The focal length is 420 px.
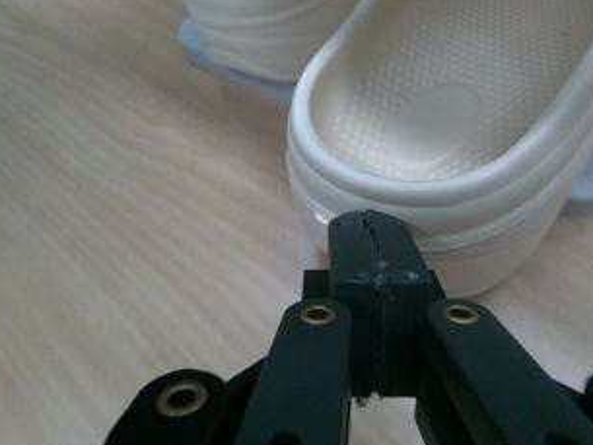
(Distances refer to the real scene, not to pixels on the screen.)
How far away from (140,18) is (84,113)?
0.289ft

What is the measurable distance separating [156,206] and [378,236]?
13.8 centimetres

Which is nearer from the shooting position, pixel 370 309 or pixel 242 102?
pixel 370 309

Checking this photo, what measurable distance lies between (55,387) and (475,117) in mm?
175

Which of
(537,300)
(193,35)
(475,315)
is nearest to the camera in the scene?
(475,315)

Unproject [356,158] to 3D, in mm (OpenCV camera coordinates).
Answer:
(18, -19, 122)

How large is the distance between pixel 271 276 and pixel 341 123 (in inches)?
2.72

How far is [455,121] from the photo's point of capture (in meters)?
0.13

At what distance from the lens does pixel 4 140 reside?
0.817ft

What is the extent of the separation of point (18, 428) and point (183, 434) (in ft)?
0.47

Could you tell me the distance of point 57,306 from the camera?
0.596ft

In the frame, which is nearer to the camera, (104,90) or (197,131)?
(197,131)

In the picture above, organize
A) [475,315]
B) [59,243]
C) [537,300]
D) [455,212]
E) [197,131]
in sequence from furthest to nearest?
[197,131], [59,243], [537,300], [455,212], [475,315]

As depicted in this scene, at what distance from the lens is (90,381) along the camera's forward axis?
0.527ft

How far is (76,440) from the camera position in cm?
15.0

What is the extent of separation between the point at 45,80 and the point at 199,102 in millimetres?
113

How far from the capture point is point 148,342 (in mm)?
163

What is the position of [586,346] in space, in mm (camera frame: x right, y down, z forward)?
(93, 40, 128)

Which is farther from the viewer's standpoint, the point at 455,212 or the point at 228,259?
the point at 228,259

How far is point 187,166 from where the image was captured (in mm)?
208

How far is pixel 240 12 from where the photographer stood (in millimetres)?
175

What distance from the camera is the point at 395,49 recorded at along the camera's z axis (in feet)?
0.46

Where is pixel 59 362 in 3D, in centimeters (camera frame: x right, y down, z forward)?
(-9.0, 5.4, 16.8)
